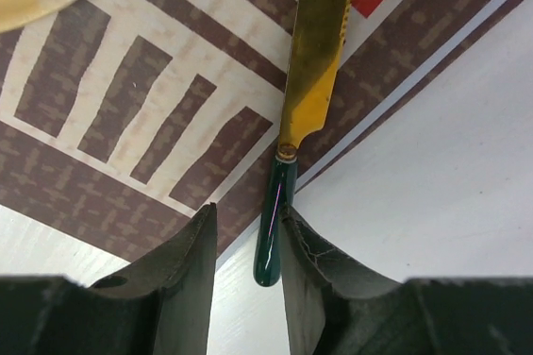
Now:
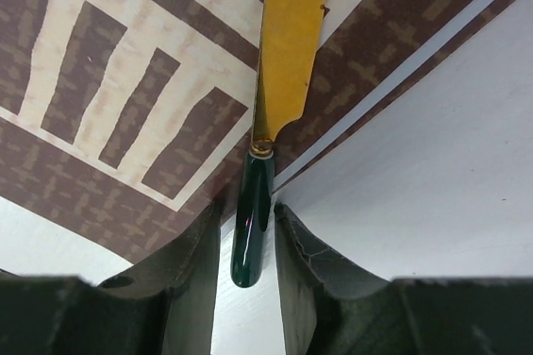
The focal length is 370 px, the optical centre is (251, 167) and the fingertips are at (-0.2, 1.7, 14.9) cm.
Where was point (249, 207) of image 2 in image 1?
[272, 210]
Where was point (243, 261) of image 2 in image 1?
[267, 260]
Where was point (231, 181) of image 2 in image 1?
[252, 189]
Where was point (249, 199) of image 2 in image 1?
[272, 202]
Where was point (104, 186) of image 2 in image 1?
[132, 201]
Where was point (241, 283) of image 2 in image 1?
[262, 283]
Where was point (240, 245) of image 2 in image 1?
[264, 245]
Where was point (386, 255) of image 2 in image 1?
[385, 247]
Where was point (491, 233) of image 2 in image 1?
[472, 223]
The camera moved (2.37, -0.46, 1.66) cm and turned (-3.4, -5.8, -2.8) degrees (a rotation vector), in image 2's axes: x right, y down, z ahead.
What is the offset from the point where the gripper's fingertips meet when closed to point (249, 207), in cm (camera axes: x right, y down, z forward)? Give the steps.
Match in image 1: (272, 210)
Lens distortion: small
With the camera's turn undone = (272, 210) rotated by (3.4, 5.8, 2.8) degrees = (308, 190)
Disparity in x = 308 - 249 = 59 px
Pixels from centre = 308 - 251 = 57 px
Depth = (focal length * move right - pixels from centre * move ahead) / disparity = (370 * 2.37 - 57 * 1.66) / 59 = (876.9 - 94.62) / 59 = 782.28 / 59 = 13.3 cm
Right of the camera = (x - centre x) * depth / focal length = (249 - 251) * 13.3 / 370 = -0.1 cm
Down from the camera = (y - centre y) * depth / focal length = (207 - 167) * 13.3 / 370 = 1.4 cm
Offset = (right, down, depth) - fingertips = (-0.1, 1.4, 13.3) - (-0.2, 1.7, 14.9) = (0.1, -0.3, -1.6) cm
Is that point where the fingertips would close? maybe
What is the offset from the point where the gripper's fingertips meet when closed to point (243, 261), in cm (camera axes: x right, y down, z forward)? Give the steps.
Match in image 1: (267, 260)
Lens distortion: small
With the camera's turn undone = (267, 260) rotated by (3.4, 5.8, 2.8) degrees = (300, 239)
Disparity in x = 300 - 243 = 57 px
Pixels from centre = 300 - 251 = 49 px
Depth = (focal length * move right - pixels from centre * move ahead) / disparity = (370 * 2.37 - 49 * 1.66) / 57 = (876.9 - 81.34) / 57 = 795.56 / 57 = 14.0 cm
Right of the camera = (x - centre x) * depth / focal length = (243 - 251) * 14.0 / 370 = -0.3 cm
Down from the camera = (y - centre y) * depth / focal length = (261 - 167) * 14.0 / 370 = 3.6 cm
Offset = (right, down, depth) - fingertips = (-0.3, 3.6, 14.0) - (-0.2, 1.7, 14.9) = (-0.1, 1.9, -0.9) cm
Is that point where the fingertips would close? yes
